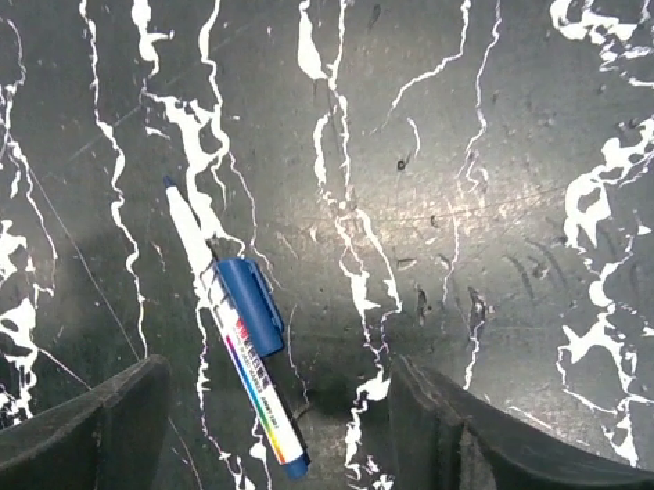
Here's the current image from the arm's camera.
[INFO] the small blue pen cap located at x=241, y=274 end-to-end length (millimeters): 40
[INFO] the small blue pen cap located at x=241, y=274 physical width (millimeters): 14
